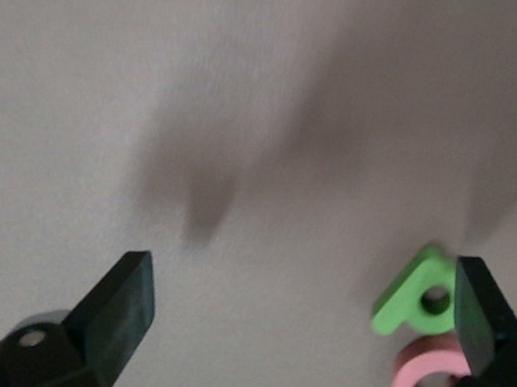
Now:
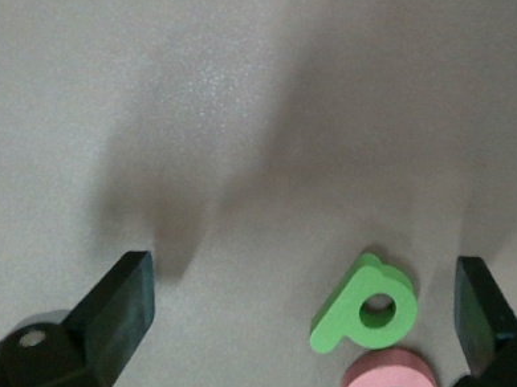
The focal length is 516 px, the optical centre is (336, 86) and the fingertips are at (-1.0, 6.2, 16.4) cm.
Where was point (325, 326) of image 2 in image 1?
[387, 311]
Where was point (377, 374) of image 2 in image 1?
[429, 357]
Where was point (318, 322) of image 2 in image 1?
[381, 308]
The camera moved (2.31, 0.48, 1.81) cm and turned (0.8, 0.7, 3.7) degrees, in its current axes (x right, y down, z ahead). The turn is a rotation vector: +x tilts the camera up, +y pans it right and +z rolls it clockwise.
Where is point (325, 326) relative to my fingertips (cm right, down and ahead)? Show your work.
Match in image 1: (387, 311)
Lens distortion: small
Corrected for the turn = (387, 311) rotated by (-0.8, -0.7, -3.7) degrees = (396, 316)
Disparity in x = 396 - 325 = 71 px
Pixels from centre = 396 - 336 = 60 px
Depth = (focal length · move right - pixels from centre · move ahead) / disparity = (516 · 2.31 - 60 · 1.81) / 71 = (1191.96 - 108.6) / 71 = 1083.36 / 71 = 15.3 cm
Right of the camera = (x - centre x) · depth / focal length = (325 - 336) · 15.3 / 516 = -0.3 cm
Down from the camera = (y - centre y) · depth / focal length = (326 - 86) · 15.3 / 516 = 7.1 cm
From the fingertips = (right, down, depth) - fingertips = (-0.3, 7.1, 15.3) - (-1.0, 6.2, 16.4) = (0.7, 0.9, -1.1) cm
Between the fingers? yes
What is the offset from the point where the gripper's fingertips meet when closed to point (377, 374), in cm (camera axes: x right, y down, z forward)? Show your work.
Match in image 1: (429, 357)
Lens distortion: small
Corrected for the turn = (429, 357) rotated by (-0.8, -0.7, -3.7) degrees = (441, 359)
Disparity in x = 441 - 377 = 64 px
Pixels from centre = 441 - 336 = 105 px
Depth = (focal length · move right - pixels from centre · move ahead) / disparity = (516 · 2.31 - 105 · 1.81) / 64 = (1191.96 - 190.05) / 64 = 1001.91 / 64 = 15.7 cm
Right of the camera = (x - centre x) · depth / focal length = (377 - 336) · 15.7 / 516 = 1.2 cm
Down from the camera = (y - centre y) · depth / focal length = (374 - 86) · 15.7 / 516 = 8.8 cm
From the fingertips = (right, down, depth) - fingertips = (1.2, 8.8, 15.7) - (-1.0, 6.2, 16.4) = (2.2, 2.6, -0.7) cm
Between the fingers? no
